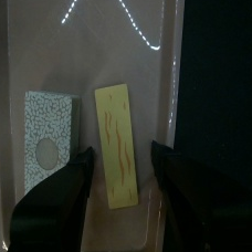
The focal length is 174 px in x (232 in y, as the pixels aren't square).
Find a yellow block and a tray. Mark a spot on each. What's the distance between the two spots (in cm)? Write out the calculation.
Yellow block: at (116, 142), depth ~ 13.9 cm
Tray: at (139, 59), depth ~ 14.0 cm
Offset in the image plane ~ 5.4 cm
Depth offset = 14.0 - 13.9 = 0.1 cm
Straight-line distance = sqrt(offset in the image plane**2 + depth offset**2) = sqrt(5.4**2 + 0.1**2) = 5.4 cm
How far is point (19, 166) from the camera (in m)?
0.154
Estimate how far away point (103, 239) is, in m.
0.156
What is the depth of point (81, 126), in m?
0.148
